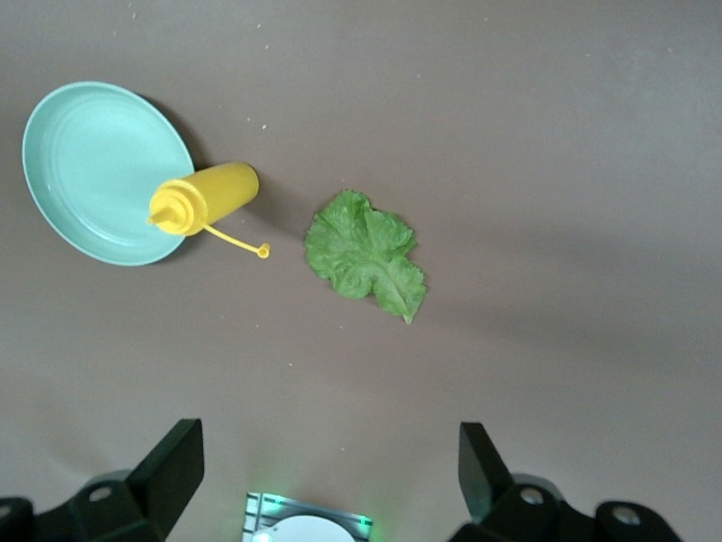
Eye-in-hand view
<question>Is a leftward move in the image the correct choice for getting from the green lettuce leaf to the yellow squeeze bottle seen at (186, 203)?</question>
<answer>yes</answer>
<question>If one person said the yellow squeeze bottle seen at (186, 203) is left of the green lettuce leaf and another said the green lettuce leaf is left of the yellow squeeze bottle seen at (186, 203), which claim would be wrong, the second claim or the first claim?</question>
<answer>the second claim</answer>
